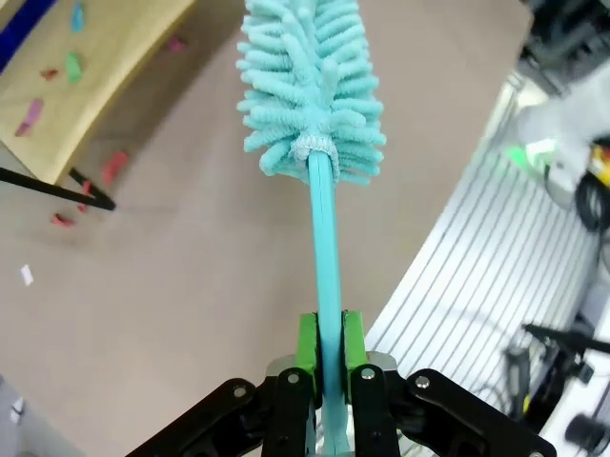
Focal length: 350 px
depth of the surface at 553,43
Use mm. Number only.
1352
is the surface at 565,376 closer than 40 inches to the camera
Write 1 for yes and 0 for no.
1
